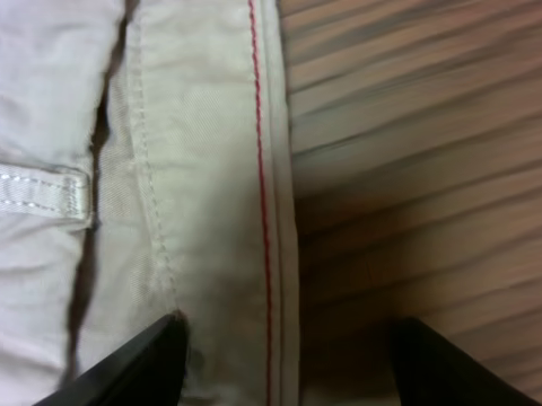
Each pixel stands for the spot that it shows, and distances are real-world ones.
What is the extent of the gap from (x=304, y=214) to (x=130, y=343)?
49mm

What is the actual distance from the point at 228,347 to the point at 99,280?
40 mm

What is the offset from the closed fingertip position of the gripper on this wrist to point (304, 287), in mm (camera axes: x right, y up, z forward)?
(4, 13, 1)

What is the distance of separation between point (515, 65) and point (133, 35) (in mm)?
101

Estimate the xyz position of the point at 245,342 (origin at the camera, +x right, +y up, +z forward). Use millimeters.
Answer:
(-6, -36, 94)

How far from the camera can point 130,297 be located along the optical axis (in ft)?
0.324

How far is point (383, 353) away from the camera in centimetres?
9.5

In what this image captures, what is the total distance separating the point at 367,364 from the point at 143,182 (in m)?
0.076

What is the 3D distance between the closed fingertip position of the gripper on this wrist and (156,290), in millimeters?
36

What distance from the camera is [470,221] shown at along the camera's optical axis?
9.4cm

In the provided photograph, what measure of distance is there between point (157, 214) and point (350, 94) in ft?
0.195

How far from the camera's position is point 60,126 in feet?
0.325

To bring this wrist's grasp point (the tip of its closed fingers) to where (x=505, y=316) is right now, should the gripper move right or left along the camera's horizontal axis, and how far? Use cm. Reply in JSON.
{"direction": "right", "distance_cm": 5.8}

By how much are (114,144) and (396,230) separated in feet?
0.255

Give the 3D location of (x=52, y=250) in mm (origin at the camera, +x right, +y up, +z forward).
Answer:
(-58, -13, 101)

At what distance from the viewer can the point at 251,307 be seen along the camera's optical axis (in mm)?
94

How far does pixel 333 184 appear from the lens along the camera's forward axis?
0.309 ft

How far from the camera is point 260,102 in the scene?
0.092 metres

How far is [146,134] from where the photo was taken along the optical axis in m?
0.097

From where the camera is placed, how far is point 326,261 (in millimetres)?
95

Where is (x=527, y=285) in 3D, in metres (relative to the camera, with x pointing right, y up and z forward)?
(0.069, -0.022, 0.094)
